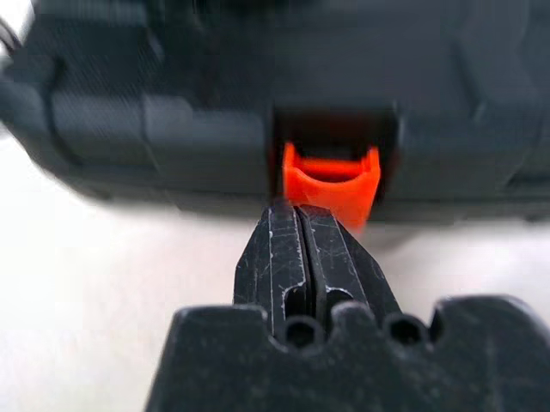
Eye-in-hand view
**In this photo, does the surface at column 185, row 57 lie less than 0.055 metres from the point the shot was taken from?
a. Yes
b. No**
b. No

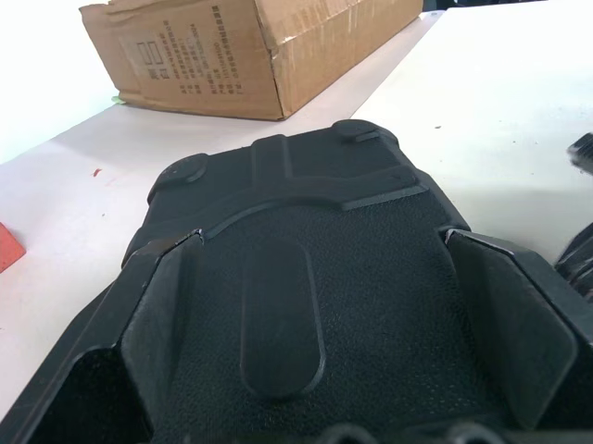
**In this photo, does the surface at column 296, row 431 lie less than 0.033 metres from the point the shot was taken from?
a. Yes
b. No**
b. No

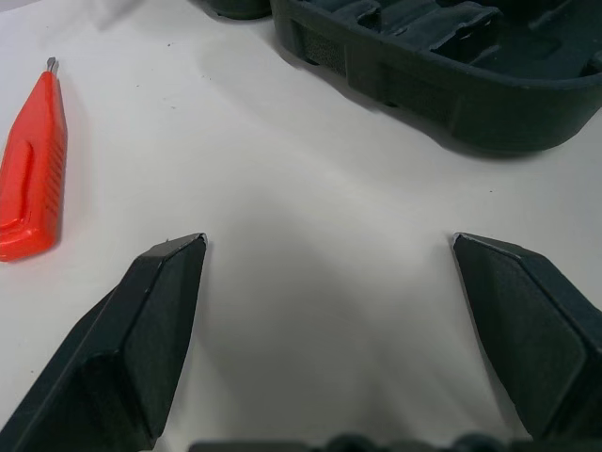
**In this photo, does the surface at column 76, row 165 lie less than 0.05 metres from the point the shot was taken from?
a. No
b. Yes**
a. No

